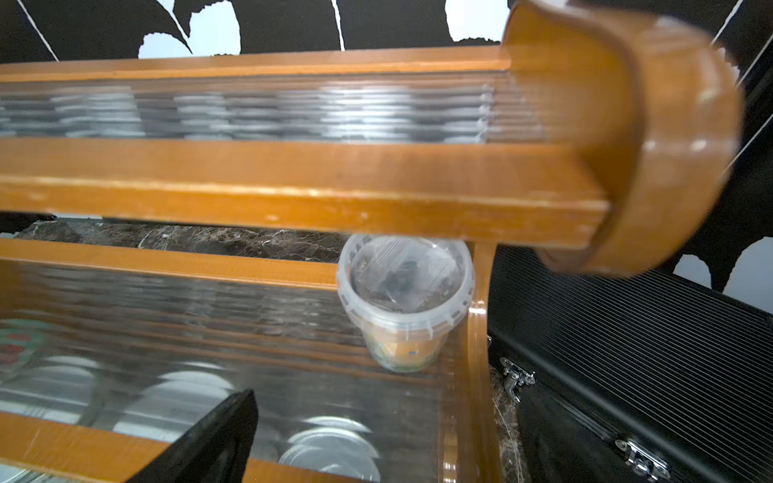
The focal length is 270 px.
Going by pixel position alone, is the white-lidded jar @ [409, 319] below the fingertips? no
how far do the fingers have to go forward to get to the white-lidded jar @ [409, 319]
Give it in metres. 0.029 metres
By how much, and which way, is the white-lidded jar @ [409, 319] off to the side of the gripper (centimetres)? 1.1 centimetres to the right
